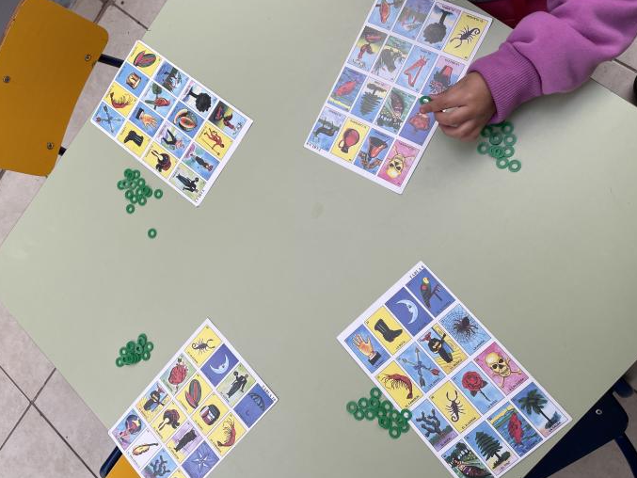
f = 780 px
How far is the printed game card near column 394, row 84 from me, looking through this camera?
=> about 1.079 m
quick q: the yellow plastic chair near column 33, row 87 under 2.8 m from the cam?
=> yep
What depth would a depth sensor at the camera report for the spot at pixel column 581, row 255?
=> about 0.995 m
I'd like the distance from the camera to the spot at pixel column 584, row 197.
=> about 0.994 m
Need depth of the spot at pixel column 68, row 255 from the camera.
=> about 1.235 m
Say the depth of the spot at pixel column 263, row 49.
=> about 1.144 m
